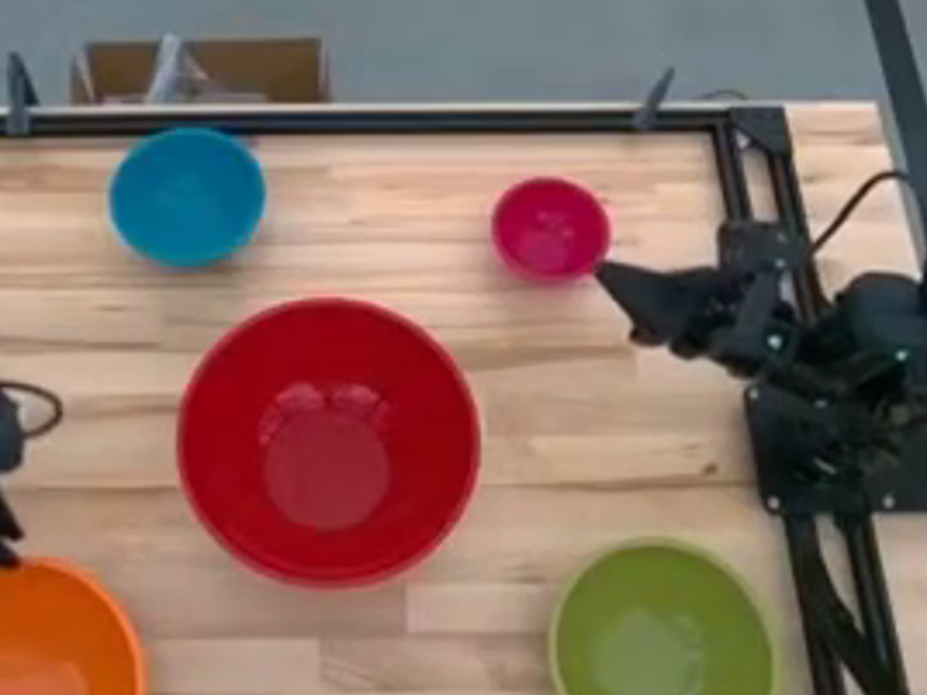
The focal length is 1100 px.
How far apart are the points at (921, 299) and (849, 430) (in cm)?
18.6
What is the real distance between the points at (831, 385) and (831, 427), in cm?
12.6
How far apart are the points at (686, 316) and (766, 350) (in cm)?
7.1
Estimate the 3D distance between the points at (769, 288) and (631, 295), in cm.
10.2
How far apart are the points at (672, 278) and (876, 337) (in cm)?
13.8
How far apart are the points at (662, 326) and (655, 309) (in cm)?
1.4
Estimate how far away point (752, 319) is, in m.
0.731
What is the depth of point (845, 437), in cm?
90.3
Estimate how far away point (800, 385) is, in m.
0.811
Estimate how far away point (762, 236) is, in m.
0.794
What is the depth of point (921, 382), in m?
0.815
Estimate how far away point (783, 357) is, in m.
0.802
